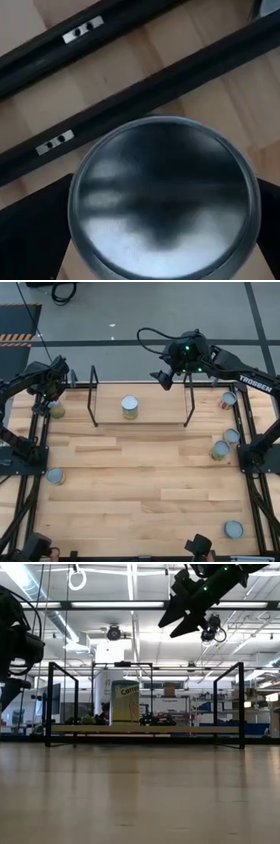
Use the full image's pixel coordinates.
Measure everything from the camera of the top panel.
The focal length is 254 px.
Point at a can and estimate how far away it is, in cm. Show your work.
Location: (162, 199)
Endpoints: (68, 198), (260, 198)
Span in pixels = 260 − 68 = 192 px
Physical span ≈ 6.7 cm
Distance = focal length × physical span / span in pixels = 254 × 6.7 / 192 = 8.9 cm
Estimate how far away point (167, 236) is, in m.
0.087
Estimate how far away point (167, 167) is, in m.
0.088
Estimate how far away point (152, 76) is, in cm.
16.0
